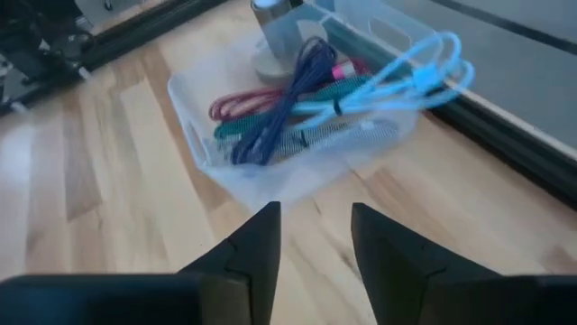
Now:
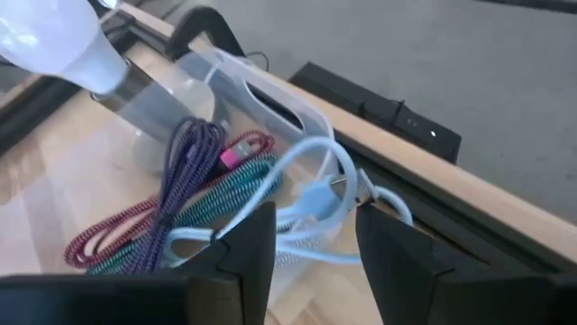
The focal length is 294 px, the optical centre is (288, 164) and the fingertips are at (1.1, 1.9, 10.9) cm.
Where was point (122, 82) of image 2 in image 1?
[276, 3]
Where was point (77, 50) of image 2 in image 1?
out of view
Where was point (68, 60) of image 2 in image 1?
out of view
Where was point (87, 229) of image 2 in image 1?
[224, 96]
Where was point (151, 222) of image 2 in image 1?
[272, 100]
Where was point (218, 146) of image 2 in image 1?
[331, 62]
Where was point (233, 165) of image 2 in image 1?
[338, 77]
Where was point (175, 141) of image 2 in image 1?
[305, 49]
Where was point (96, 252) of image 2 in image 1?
[229, 114]
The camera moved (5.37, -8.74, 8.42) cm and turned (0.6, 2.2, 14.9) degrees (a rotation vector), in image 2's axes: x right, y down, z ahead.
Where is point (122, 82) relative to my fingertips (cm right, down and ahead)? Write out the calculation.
Same point in image 1: (276, 3)
Lens distortion: small
Corrected for the turn = (276, 3) rotated by (-0.6, -2.2, -14.9) degrees = (224, 16)
Disparity in x = 224 - 122 = 102 px
Pixels from centre = 224 - 288 = -64 px
Depth = (focal length * move right - pixels from centre * move ahead) / disparity = (294 * 5.37 - (-64) * 8.42) / 102 = (1578.78 - (-538.88)) / 102 = 2117.66 / 102 = 20.8 cm
Right of the camera: about -11.9 cm
Down from the camera: about -5.8 cm
From the fingertips = (right, down, depth) - fingertips = (-11.9, -5.8, 20.8) - (1.1, 1.9, 10.9) = (-13.0, -7.7, 9.9) cm
Would closing now pinch that exact spot? no
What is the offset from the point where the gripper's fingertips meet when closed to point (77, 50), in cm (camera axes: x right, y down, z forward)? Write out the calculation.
Same point in image 1: out of view, so can't triangulate
Depth by eye: about 17.2 cm
Right of the camera: about -12.5 cm
Down from the camera: about -6.8 cm
From the fingertips = (right, down, depth) - fingertips = (-12.5, -6.8, 17.2) - (1.1, 1.9, 10.9) = (-13.6, -8.7, 6.3) cm
Would closing now pinch that exact spot? no
